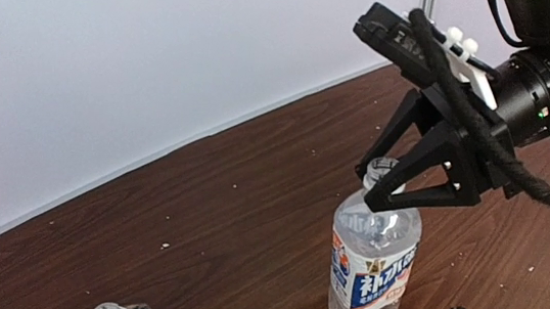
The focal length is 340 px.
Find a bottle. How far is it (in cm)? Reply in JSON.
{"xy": [374, 244], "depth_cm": 24.2}
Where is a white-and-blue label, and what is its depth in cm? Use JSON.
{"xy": [367, 284], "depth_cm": 25.6}
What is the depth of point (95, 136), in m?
0.493
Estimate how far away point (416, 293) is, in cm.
37.6
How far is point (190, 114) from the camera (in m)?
0.588
